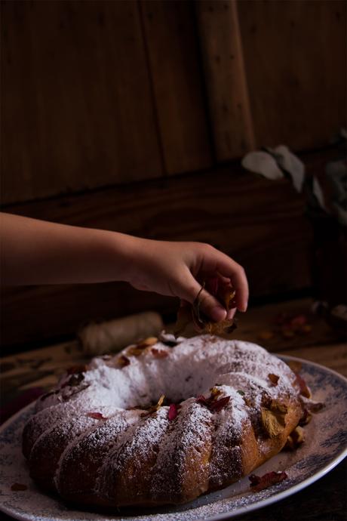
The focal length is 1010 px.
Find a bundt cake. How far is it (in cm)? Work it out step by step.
Position in the image: (161, 421)
Edge pixels: (25, 455), (299, 389)
Apparent size = √((299 - 25)² + (455 - 389)²) = 282 px
Physical size ≈ 24.5 cm
Depth = focal length · physical size / apparent size = 1010 · 24.5 / 282 = 87.7 cm
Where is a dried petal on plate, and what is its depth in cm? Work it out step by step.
Position in the image: (266, 480)
Edge pixels: (250, 485), (287, 475)
Apparent size = √((287 - 250)² + (485 - 475)²) = 38 px
Physical size ≈ 3.2 cm
Depth = focal length · physical size / apparent size = 1010 · 3.2 / 38 = 85.1 cm
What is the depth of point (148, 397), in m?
0.968
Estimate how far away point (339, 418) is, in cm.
91.6
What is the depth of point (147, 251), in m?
0.982
